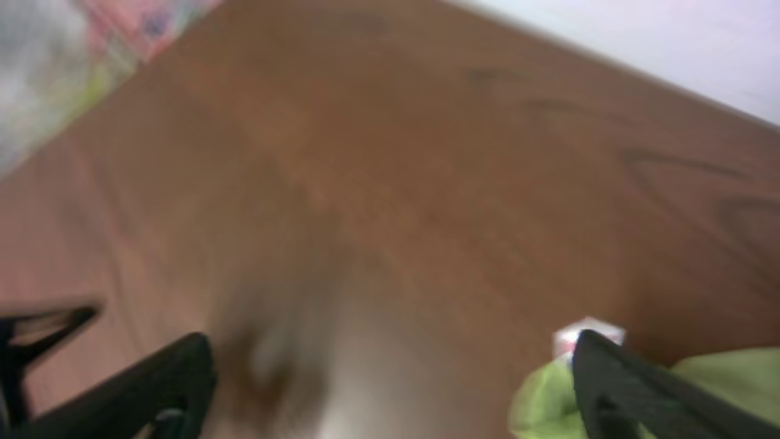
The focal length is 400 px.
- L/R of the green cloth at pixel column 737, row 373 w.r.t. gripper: Right
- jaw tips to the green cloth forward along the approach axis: 6.0 inches
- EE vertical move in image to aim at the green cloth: Down
